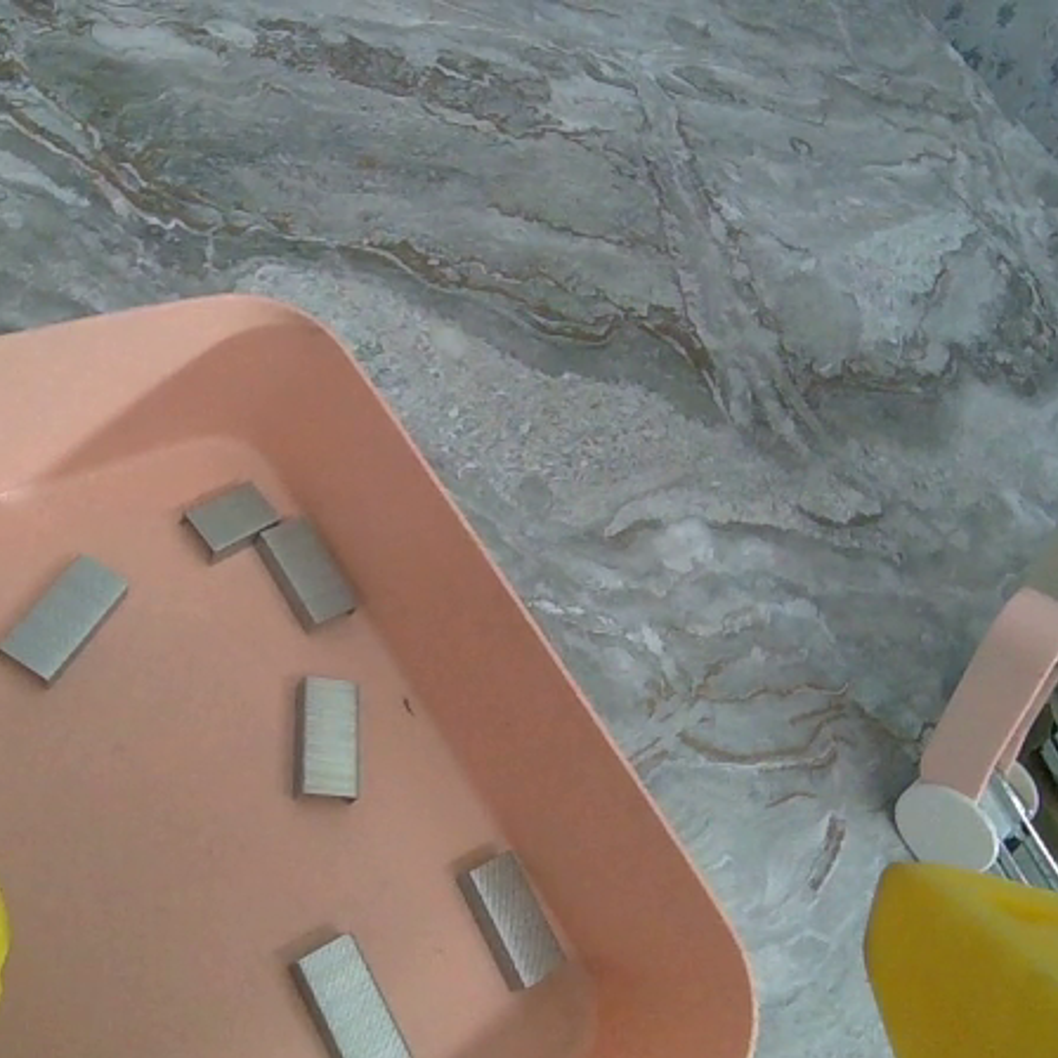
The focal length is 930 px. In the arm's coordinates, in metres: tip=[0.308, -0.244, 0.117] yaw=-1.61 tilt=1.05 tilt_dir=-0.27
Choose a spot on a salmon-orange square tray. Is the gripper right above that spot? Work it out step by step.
Salmon-orange square tray: pixel (438, 567)
Going straight down, the gripper lands at: (237, 1022)
Offset right in the picture ≈ 0.027 m
Offset up in the picture ≈ 0.086 m
Picture right, in the arm's axes = (cos(yaw), sin(yaw)) = (cos(-1.61), sin(-1.61)) = (-0.039, -0.999)
Picture up, in the arm's axes = (-sin(yaw), cos(yaw)) = (0.999, -0.039)
Move = offset right × picture right + offset up × picture up = 0.027 × (-0.039, -0.999) + 0.086 × (0.999, -0.039) = (0.085, -0.030) m
Goal = tip + move = (0.308, -0.244) + (0.085, -0.030) = (0.393, -0.274) m
Length of the move = √(0.085² + (-0.030)²) = 0.090 m
Lined up (within 0.02 m)? 0.090 ≥ 0.02, so no
